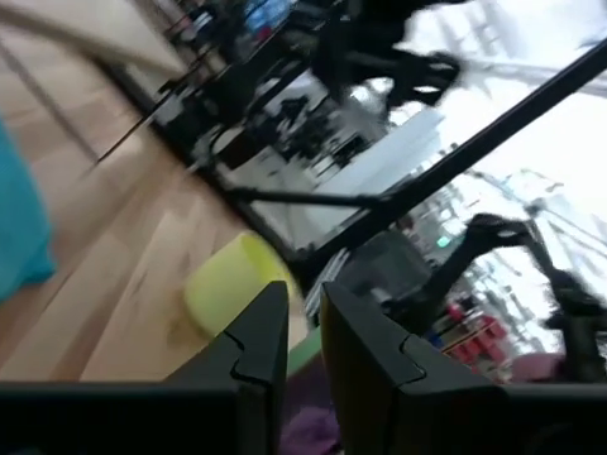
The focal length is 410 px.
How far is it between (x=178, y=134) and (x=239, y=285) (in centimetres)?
42.2

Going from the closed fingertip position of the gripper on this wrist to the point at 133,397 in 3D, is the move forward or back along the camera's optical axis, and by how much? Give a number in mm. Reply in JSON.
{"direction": "back", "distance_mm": 76}

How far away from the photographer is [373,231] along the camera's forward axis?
812 mm

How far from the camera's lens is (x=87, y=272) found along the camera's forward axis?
1.078 ft

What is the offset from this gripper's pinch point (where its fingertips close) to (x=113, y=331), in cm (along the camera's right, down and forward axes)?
(-15.2, 6.3, 20.2)

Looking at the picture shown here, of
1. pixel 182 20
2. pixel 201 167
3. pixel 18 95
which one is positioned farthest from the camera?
pixel 182 20

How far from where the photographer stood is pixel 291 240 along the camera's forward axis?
0.896 m

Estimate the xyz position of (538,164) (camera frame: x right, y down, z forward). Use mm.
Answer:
(2112, -565, 3855)

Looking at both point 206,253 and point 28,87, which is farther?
point 206,253

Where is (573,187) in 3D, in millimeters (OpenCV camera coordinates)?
(2323, -343, 3698)

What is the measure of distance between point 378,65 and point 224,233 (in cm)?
36.3

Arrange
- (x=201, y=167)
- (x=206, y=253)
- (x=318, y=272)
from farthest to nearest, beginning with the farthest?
(x=318, y=272), (x=201, y=167), (x=206, y=253)

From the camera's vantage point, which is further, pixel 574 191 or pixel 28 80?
pixel 574 191

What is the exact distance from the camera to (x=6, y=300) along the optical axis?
0.246 m

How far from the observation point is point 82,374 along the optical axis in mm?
262

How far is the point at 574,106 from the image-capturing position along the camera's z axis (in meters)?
3.467

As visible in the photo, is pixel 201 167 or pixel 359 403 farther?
pixel 201 167

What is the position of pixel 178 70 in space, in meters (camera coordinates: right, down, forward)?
(-0.127, -0.160, 0.409)

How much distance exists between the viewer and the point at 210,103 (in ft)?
2.288

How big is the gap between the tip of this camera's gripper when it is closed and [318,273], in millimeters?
739

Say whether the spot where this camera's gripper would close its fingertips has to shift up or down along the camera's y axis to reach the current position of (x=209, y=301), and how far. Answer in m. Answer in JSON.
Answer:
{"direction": "down", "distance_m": 0.054}

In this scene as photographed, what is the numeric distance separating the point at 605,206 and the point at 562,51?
1.313m

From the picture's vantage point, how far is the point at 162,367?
0.335 metres

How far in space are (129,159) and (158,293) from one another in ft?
0.748

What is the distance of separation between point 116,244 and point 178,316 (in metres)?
0.094

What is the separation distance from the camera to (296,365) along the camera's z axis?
1.359ft

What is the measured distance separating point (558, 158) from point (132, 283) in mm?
4126
